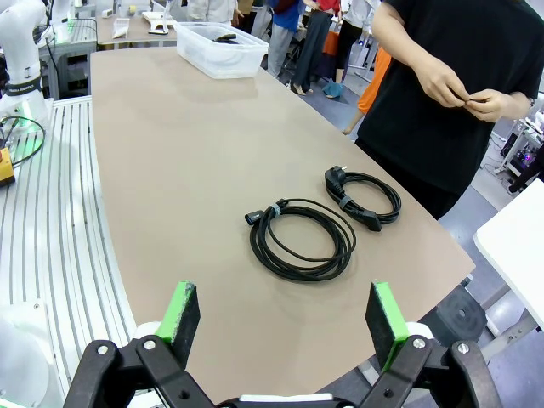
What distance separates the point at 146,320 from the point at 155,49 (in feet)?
3.412

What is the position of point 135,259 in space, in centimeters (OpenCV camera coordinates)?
(-18.0, 6.3, 36.9)

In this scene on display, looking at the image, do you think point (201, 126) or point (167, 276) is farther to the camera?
point (201, 126)

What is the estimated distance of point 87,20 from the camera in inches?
73.80

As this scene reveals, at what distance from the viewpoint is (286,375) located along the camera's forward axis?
30.9cm

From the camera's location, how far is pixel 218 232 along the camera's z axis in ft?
1.440

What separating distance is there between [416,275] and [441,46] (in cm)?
53.4

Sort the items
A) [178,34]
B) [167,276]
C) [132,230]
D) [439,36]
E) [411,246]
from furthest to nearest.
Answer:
[178,34] > [439,36] > [411,246] > [132,230] > [167,276]

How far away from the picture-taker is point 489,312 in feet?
5.443

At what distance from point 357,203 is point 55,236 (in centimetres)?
59.4

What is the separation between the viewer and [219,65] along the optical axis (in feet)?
2.673

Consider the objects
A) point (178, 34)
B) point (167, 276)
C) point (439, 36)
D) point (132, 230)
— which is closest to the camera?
point (167, 276)

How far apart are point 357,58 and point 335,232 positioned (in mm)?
4722

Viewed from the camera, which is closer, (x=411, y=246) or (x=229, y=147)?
(x=411, y=246)

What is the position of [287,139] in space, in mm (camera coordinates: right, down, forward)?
(32, -161, 683)

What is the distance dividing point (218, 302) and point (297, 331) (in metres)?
0.103

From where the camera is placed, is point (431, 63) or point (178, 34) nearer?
point (431, 63)

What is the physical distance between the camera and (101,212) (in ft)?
1.932

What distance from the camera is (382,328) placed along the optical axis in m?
0.108

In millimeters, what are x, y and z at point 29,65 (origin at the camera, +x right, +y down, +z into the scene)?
(-715, -427, 614)

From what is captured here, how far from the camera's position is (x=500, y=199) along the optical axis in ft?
9.839

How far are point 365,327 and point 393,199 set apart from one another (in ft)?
1.004

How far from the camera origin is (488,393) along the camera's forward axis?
0.201ft
